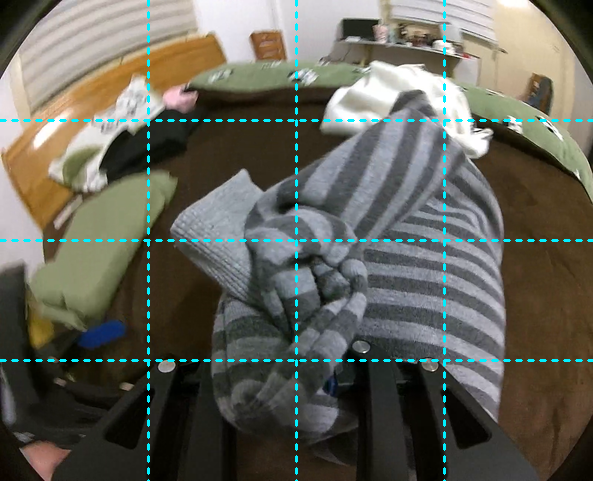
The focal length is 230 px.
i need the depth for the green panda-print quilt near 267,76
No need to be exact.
Around 71 centimetres.
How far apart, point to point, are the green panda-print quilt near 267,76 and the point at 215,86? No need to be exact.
My estimate is 23 centimetres.
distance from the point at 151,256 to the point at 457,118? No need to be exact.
I'd say 74 centimetres.
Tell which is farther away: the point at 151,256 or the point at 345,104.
I think the point at 345,104.
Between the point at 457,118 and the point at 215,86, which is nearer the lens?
The point at 457,118.
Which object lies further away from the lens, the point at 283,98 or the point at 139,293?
That's the point at 283,98.
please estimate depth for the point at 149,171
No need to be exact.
The depth is 55 centimetres.
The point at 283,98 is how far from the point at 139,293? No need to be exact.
It comes to 77 centimetres.
